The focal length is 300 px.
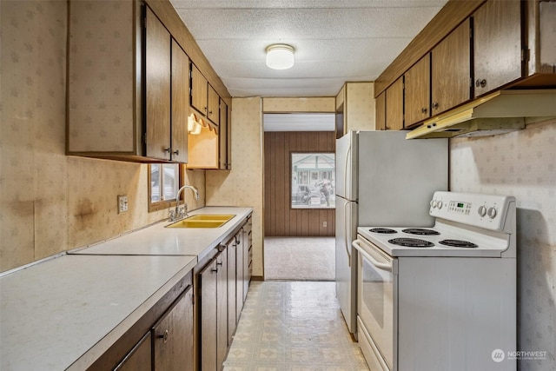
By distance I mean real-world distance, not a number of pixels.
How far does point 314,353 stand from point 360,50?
2476mm

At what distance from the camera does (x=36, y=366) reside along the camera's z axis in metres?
0.59

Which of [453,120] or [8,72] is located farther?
[453,120]

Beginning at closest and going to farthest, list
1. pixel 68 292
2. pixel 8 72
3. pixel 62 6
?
pixel 68 292 < pixel 8 72 < pixel 62 6

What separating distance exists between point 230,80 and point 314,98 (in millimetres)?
1203

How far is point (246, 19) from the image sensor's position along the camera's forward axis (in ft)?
6.65

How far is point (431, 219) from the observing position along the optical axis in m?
2.34

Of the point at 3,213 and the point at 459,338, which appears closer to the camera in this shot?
the point at 3,213

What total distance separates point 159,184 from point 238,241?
0.84 meters

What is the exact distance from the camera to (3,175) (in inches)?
44.4

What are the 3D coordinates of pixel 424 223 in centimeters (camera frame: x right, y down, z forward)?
(115, 30, 234)

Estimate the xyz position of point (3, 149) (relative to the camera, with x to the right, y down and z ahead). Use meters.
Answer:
(-1.05, -0.14, 1.13)

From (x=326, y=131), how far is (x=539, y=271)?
531 centimetres

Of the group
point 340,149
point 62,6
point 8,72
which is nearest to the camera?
point 8,72

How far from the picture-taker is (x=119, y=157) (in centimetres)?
161

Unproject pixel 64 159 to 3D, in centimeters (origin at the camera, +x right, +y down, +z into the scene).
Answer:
(-102, -12, 142)

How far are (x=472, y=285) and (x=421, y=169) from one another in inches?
39.3

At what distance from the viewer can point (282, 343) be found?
2412 millimetres

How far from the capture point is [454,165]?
7.36ft

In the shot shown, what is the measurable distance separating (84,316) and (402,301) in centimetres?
148

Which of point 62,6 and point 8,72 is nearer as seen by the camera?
point 8,72

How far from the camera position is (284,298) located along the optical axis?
130 inches

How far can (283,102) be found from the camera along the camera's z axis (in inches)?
155
